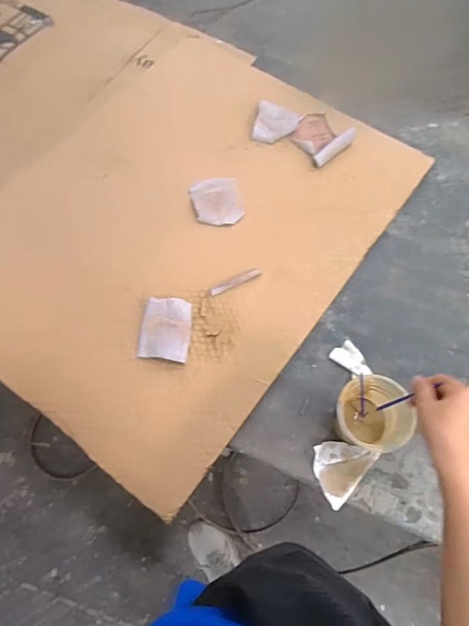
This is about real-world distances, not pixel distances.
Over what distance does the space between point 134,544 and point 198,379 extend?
2.487 ft

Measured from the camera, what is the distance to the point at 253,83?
1.023m

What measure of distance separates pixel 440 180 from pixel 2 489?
4.873ft

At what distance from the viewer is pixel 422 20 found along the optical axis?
189.3 cm

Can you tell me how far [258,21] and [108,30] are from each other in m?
1.216

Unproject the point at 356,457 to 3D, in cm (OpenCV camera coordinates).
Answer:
(20.7, 24.6, 71.0)

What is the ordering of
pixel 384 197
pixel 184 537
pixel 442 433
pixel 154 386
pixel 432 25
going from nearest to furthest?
pixel 442 433 → pixel 154 386 → pixel 384 197 → pixel 184 537 → pixel 432 25

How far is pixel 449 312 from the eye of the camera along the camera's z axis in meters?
0.836

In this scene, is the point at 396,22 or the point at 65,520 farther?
the point at 396,22

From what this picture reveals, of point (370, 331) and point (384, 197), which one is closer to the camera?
point (370, 331)

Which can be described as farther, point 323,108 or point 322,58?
point 322,58

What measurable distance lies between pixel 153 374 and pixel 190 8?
6.572 ft

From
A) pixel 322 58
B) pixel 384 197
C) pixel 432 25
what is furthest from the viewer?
pixel 322 58

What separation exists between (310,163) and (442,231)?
0.328 meters

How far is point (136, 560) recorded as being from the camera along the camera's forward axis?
1213 mm

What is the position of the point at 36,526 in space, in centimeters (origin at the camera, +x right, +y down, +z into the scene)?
(-58.6, 63.3, 123.7)

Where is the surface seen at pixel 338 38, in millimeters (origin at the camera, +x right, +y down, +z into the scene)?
(500, -1322, 2014)

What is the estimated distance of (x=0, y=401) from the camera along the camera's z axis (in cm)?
136.6

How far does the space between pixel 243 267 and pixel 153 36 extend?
730 millimetres

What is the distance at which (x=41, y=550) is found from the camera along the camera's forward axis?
1.214 metres

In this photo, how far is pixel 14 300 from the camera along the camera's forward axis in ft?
2.688

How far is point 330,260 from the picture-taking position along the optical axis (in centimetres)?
86.5

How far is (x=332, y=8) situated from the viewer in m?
1.989
